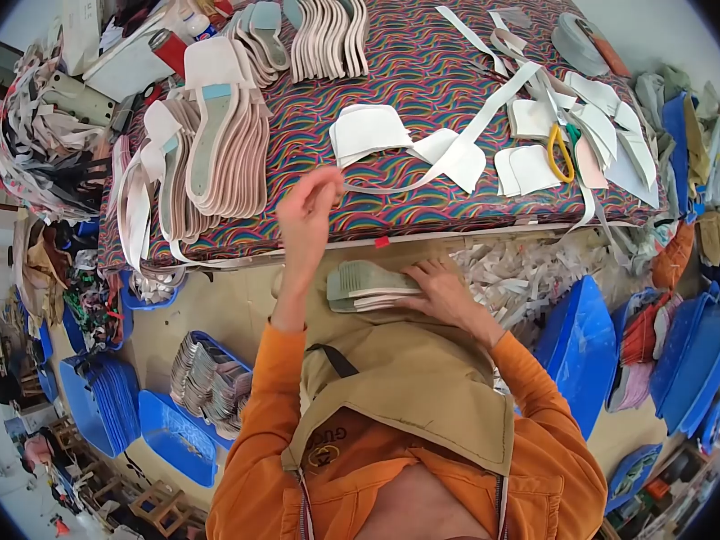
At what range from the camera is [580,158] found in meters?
0.348

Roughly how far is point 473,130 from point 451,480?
47.3 cm

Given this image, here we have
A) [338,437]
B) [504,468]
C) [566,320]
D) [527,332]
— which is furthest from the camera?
[527,332]

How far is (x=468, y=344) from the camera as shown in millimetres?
476

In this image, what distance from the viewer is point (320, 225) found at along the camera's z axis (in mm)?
311

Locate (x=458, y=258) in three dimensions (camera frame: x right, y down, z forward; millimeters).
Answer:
(393, -44, 1063)

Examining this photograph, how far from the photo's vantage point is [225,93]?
297 mm

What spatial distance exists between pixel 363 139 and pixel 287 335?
309mm

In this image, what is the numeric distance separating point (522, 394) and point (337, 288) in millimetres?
375

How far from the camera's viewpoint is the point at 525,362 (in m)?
0.360

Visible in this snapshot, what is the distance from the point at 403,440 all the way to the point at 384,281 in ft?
0.973

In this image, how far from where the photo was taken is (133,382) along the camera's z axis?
1248 mm

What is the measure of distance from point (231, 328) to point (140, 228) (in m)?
0.903

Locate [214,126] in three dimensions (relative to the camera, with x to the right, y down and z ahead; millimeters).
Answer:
(-198, -195, 301)

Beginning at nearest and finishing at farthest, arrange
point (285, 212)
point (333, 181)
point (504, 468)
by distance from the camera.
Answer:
point (504, 468) < point (285, 212) < point (333, 181)

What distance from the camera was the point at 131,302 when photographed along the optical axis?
1144mm

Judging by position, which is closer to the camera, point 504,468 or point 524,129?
point 504,468

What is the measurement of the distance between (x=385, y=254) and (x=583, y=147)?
45.7 cm

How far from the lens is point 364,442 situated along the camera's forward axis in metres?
0.212

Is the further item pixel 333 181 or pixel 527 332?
pixel 527 332

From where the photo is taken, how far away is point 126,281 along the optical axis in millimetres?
1109

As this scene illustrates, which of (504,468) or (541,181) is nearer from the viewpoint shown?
(504,468)

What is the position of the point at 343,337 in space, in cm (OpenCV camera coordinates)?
(-3.1, 12.5, 50.6)
